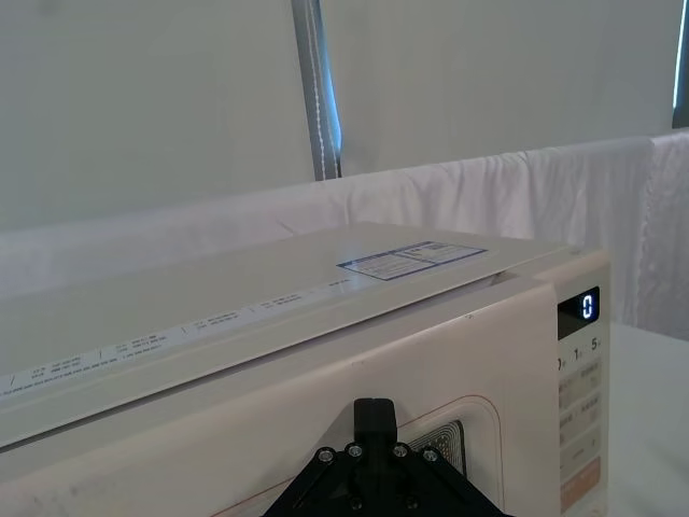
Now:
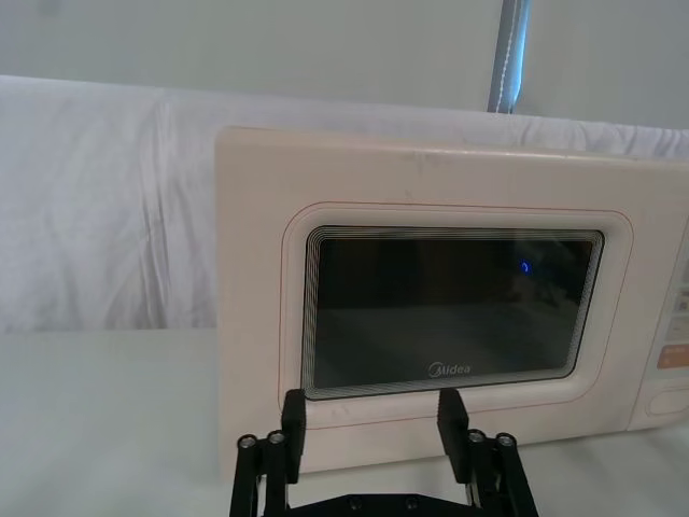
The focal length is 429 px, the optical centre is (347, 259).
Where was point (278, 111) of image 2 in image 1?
[11, 257]
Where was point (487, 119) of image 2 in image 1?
[302, 194]
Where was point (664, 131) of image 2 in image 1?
[487, 160]
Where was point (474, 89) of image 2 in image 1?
[292, 146]
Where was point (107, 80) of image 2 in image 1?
out of view
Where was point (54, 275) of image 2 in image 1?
out of view
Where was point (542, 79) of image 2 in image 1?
[361, 120]
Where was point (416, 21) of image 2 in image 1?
[204, 85]
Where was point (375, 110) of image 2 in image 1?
[157, 220]
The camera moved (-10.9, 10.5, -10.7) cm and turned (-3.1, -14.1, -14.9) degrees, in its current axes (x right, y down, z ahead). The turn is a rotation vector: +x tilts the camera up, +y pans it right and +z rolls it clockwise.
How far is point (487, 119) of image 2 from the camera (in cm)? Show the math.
Match in image 1: (302, 194)
Lens distortion: small
Corrected for the turn = (302, 194) rotated by (3.1, 14.1, 14.9) degrees = (429, 174)
Shift in x = 429 - 487 = -58 px
Pixels from centre = 429 - 347 = 82 px
Depth = (focal length * move right - pixels from centre * move ahead) / shift = (429 * (-10.9) - 82 * (-10.7)) / (-58) = (-4676.1 - (-877.4)) / (-58) = -3798.7 / (-58) = 65.5 cm
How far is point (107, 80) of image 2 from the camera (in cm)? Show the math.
Match in image 1: out of view, so can't triangulate
Depth ≈ 70.7 cm
